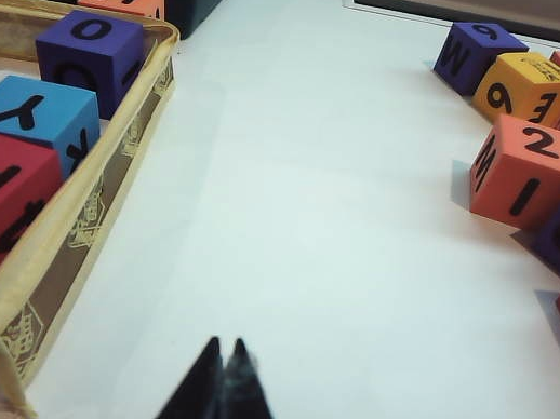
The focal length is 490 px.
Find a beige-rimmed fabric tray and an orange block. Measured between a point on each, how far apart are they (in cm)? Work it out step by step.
Beige-rimmed fabric tray: pixel (22, 310), depth ≈ 17.7 cm
Orange block: pixel (527, 165), depth ≈ 29.4 cm
Offset in the image plane ≈ 24.6 cm
Depth offset = 29.4 - 17.7 = 11.7 cm
Straight-line distance = sqrt(offset in the image plane^2 + depth offset^2) = sqrt(24.6^2 + 11.7^2) = 27.2 cm
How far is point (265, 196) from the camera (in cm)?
30.6
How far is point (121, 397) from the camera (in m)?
0.199
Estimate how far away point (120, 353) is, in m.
0.212
